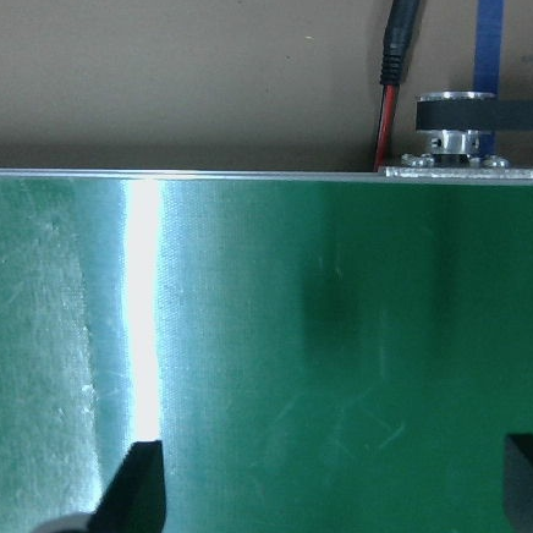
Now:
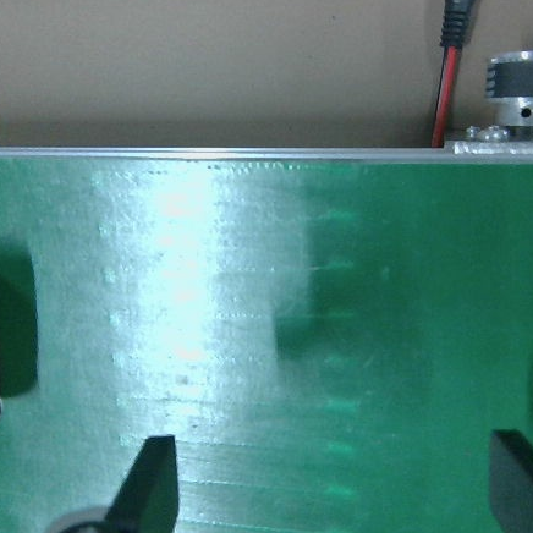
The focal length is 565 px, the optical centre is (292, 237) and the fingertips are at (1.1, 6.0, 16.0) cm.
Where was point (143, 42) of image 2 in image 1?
[116, 74]
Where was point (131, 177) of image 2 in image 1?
[106, 196]
